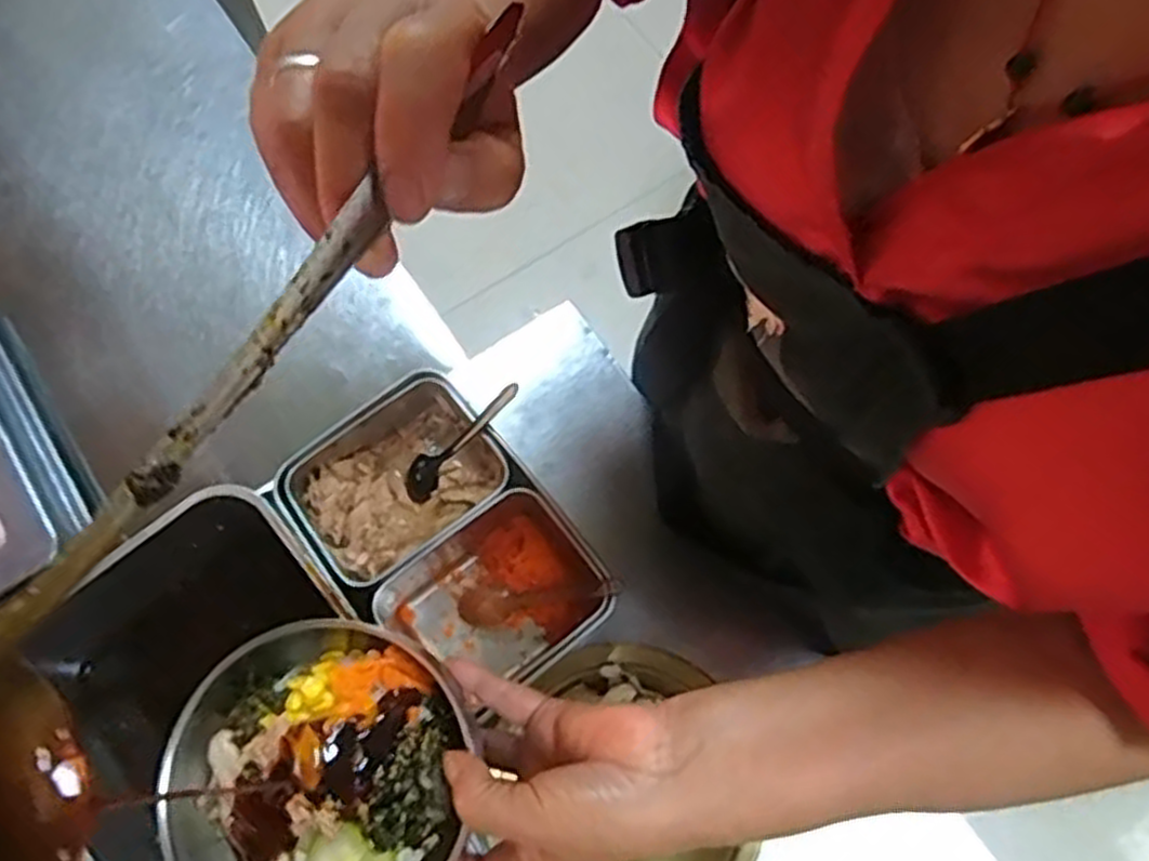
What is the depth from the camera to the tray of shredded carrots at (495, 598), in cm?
57.3
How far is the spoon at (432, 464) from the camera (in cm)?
59.4
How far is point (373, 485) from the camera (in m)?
0.578
